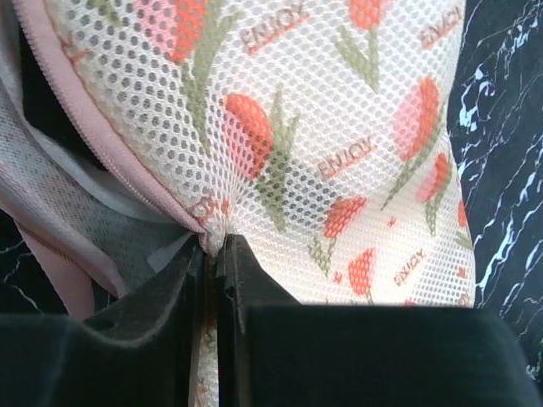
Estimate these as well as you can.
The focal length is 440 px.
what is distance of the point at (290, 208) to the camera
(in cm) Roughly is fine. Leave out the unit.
15

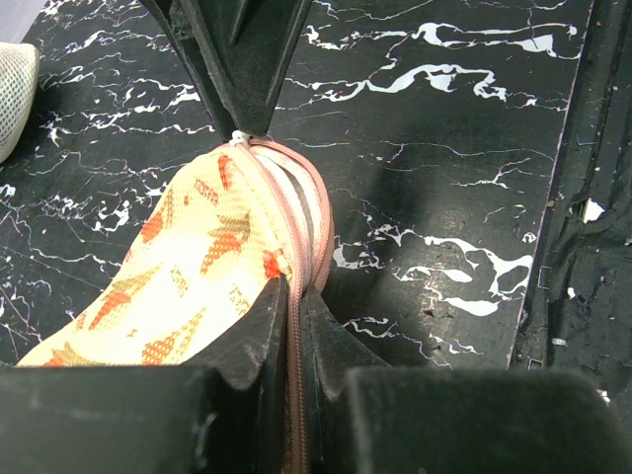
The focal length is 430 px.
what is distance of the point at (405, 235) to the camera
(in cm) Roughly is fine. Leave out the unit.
26

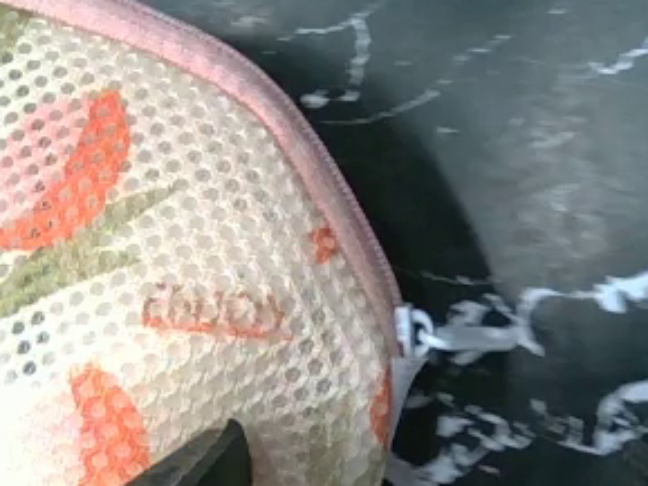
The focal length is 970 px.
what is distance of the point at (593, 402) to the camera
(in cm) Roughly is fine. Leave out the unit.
17

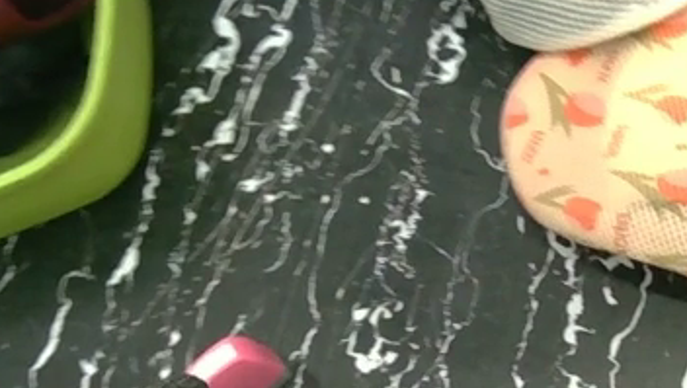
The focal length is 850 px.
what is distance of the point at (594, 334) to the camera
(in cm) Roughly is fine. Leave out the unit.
44

